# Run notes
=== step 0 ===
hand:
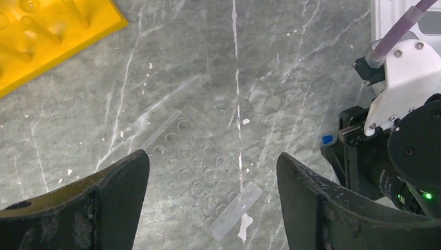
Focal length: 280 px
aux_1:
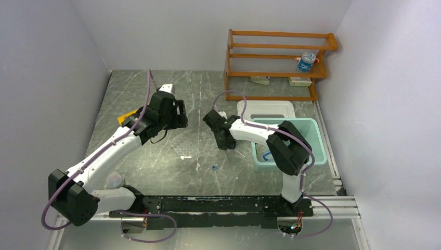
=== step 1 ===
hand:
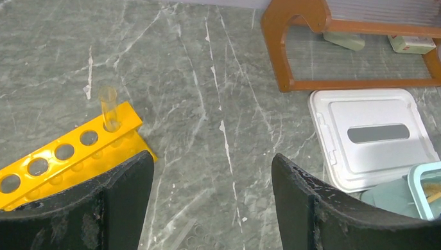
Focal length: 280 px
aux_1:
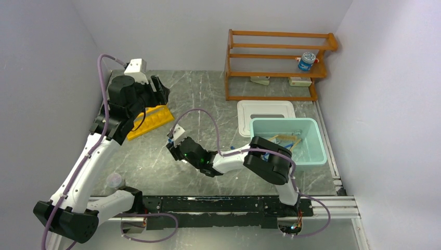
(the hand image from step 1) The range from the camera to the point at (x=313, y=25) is 0.459 m.
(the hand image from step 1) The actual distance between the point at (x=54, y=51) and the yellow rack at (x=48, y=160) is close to 0.236 m.
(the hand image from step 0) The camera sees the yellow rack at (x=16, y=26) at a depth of 0.267 m.
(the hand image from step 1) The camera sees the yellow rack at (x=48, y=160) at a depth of 0.328 m.
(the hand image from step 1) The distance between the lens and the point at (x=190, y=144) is 0.478 m.
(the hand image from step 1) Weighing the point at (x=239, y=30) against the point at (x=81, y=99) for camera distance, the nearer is the point at (x=81, y=99).
